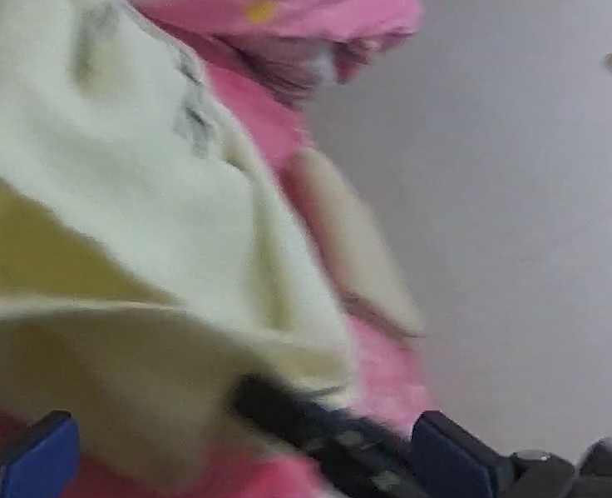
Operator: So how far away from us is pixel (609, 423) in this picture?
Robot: 1.35 m
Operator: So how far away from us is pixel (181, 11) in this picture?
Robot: 0.63 m
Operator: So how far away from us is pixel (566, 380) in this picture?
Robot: 1.44 m
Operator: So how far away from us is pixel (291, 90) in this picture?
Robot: 1.05 m
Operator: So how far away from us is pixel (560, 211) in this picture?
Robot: 1.58 m
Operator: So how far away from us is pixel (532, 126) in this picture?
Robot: 1.69 m
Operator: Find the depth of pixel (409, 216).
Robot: 1.77 m
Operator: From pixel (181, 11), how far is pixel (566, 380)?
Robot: 1.27 m
